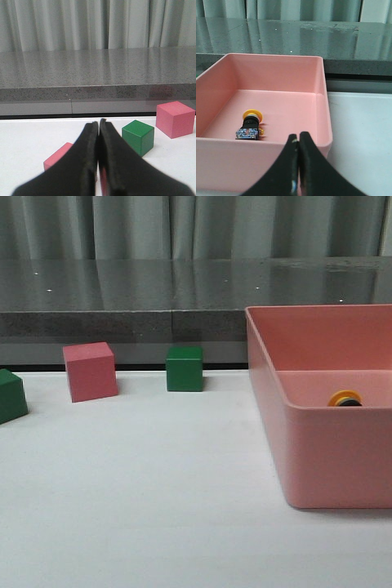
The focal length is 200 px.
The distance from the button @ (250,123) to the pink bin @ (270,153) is 0.15m.
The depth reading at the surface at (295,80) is 0.52m.
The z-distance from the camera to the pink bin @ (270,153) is 0.24m.
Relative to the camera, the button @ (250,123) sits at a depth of 0.37m.
